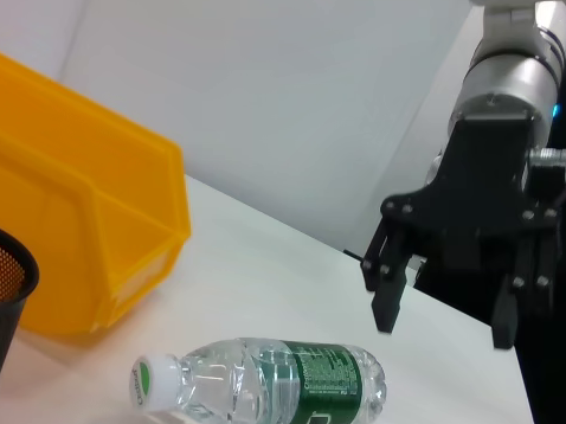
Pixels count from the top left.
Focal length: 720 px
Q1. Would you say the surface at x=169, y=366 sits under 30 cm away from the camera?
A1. nope

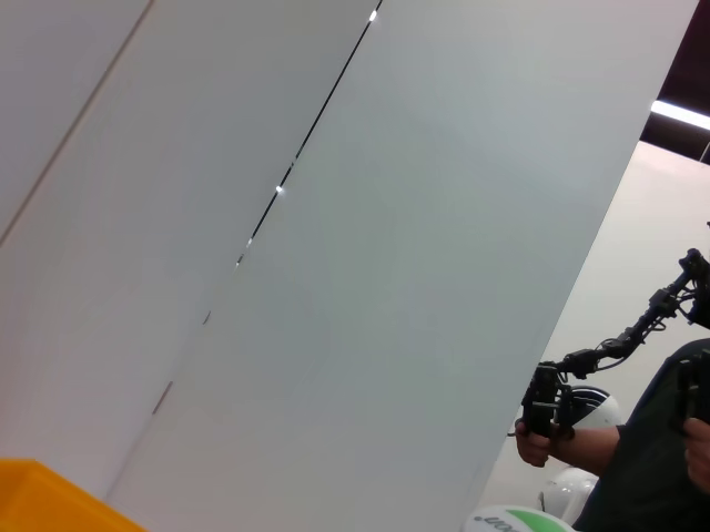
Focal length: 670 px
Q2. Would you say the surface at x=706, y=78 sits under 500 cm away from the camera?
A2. yep

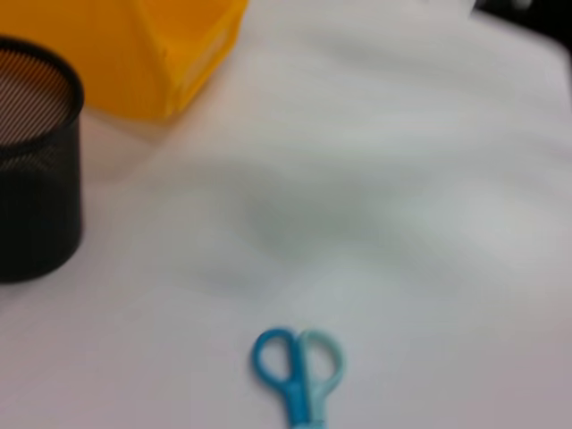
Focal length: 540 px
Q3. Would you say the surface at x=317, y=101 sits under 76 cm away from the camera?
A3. yep

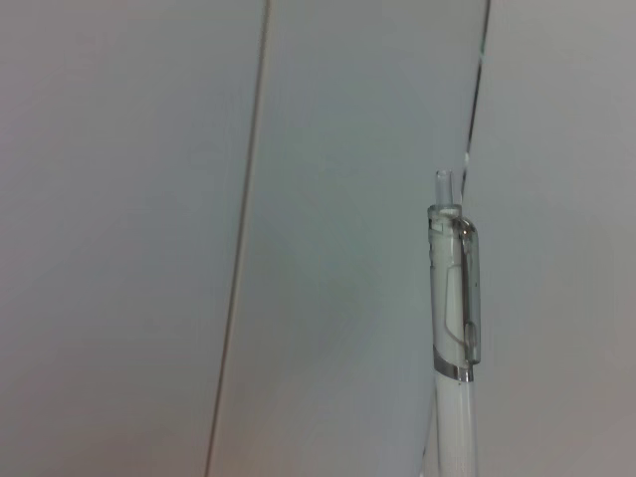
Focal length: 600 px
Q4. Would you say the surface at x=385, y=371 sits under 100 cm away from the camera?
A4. yep

